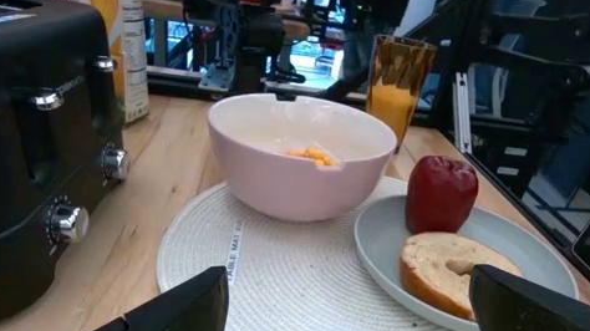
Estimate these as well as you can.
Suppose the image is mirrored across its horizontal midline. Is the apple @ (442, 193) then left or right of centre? right
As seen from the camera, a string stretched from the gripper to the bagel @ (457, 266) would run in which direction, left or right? right
